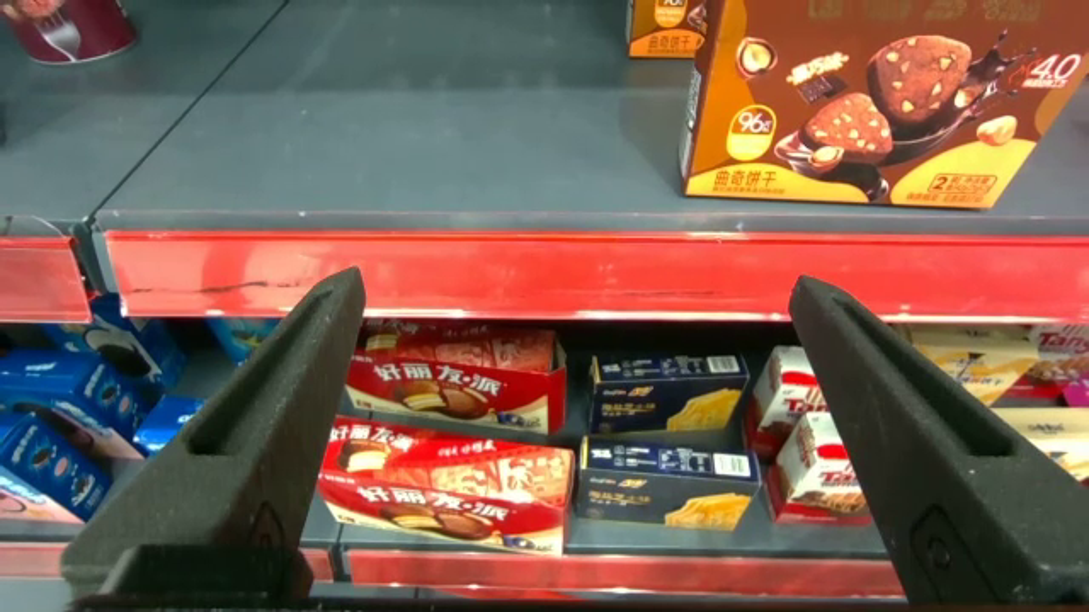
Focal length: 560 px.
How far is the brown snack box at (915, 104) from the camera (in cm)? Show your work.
Physical size: about 14.3 cm
Edges: (688, 104), (1064, 104)
Size in the image = 1064 - 688 = 376 px
Depth = focal length * physical size / size in the image = 560 * 14.3 / 376 = 21.3 cm
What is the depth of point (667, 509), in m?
0.546
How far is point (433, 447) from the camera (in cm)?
51.9
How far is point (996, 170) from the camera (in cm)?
23.5
